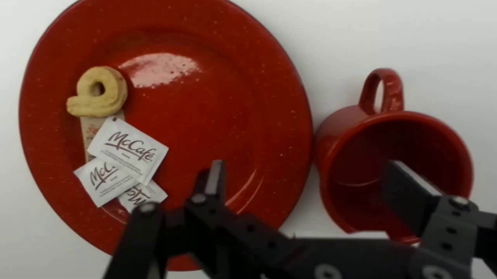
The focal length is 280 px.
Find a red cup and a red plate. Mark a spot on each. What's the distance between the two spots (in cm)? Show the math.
Red cup: at (369, 151), depth ≈ 25.4 cm
Red plate: at (217, 116), depth ≈ 26.5 cm
Offset in the image plane ≈ 14.0 cm
Depth offset = 26.5 − 25.4 = 1.1 cm
Straight-line distance = √(offset in the image plane² + depth offset²) = √(14.0² + 1.1²) = 14.0 cm
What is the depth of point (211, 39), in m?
0.239
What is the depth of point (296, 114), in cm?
24.3
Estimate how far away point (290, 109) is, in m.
0.244
